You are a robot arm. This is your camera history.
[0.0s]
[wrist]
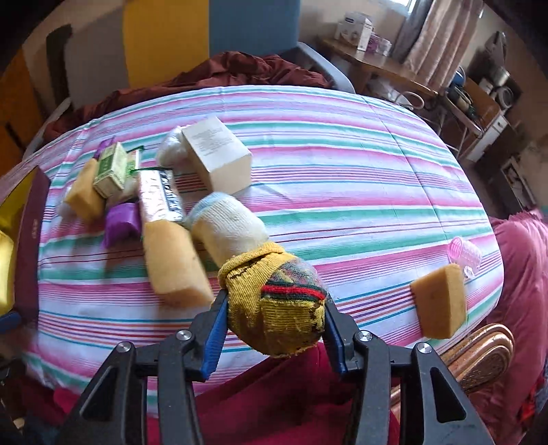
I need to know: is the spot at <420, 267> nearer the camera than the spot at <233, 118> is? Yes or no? yes
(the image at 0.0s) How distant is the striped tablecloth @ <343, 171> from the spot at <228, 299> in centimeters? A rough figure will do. 24
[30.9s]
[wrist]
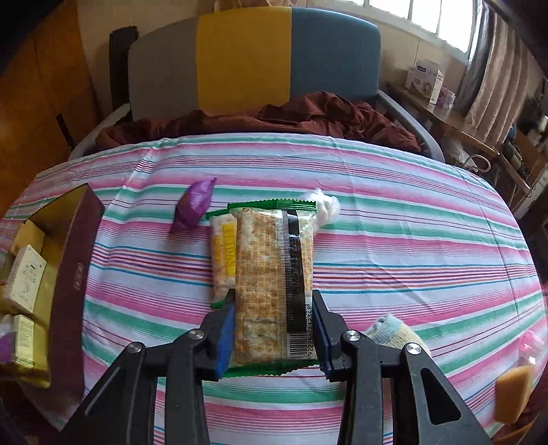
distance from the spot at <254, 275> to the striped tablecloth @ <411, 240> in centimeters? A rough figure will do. 22
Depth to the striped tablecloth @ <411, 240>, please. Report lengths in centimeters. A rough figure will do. 23
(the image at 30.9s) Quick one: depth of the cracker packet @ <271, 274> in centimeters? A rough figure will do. 11
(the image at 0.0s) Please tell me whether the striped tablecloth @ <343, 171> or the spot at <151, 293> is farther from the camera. striped tablecloth @ <343, 171>
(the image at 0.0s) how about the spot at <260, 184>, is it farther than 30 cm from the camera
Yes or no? no
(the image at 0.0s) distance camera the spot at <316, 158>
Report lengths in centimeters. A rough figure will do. 28
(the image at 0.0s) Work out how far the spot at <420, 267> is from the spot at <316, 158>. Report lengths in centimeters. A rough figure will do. 21
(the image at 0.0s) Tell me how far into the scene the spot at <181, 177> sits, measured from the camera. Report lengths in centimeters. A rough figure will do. 25
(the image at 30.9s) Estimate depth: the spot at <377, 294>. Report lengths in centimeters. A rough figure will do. 19
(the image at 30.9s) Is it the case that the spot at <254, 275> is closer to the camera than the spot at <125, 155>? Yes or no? yes
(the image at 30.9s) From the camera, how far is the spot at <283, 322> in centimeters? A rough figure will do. 10
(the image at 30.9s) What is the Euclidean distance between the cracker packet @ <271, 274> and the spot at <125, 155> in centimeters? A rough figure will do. 43
